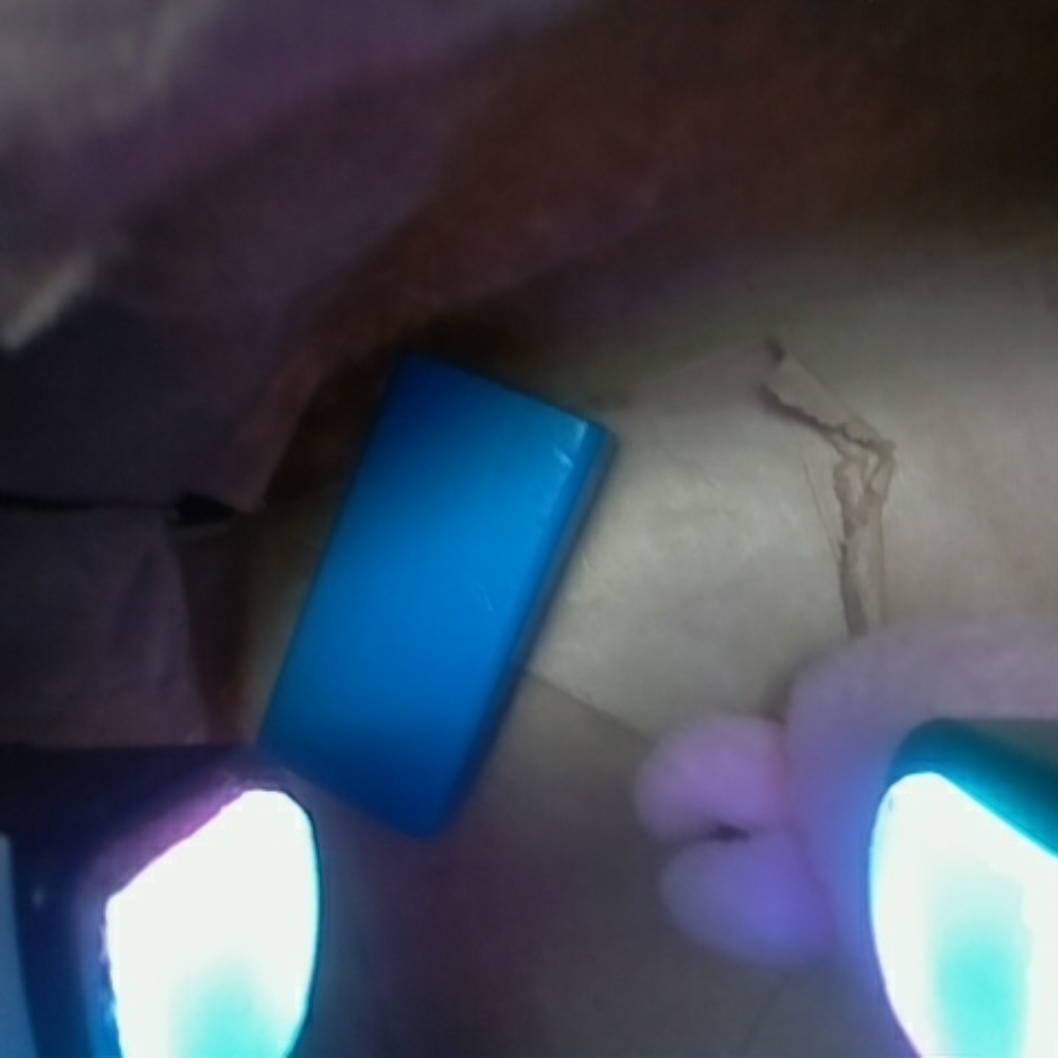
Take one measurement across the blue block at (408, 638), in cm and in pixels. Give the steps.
Real span ≈ 6.5 cm
Edges: (341, 796), (515, 391)
Apparent span = √((515 - 341)² + (796 - 391)²) = 441 px
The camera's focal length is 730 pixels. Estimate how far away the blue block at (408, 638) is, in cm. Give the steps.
Distance from the camera = focal length × real span / apparent span = 730 × 6.5 / 441 = 10.8 cm
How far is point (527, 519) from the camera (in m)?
0.103
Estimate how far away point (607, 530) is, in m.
0.117
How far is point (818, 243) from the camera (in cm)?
10.9
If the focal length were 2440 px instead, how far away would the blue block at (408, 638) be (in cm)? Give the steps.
Distance from the camera = focal length × real span / apparent span = 2440 × 6.5 / 441 = 36.0 cm
